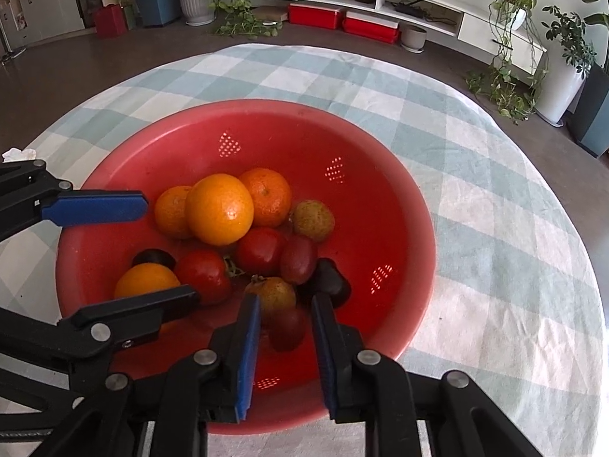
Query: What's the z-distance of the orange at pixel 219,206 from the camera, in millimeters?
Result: roughly 149 millimeters
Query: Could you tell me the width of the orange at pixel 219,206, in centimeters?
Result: roughly 4 centimeters
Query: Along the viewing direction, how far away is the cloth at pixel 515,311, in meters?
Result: roughly 0.16 meters
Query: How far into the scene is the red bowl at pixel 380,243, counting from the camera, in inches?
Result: roughly 6 inches
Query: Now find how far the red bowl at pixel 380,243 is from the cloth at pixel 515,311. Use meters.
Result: roughly 0.13 meters
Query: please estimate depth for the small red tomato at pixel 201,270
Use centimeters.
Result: roughly 15 centimeters
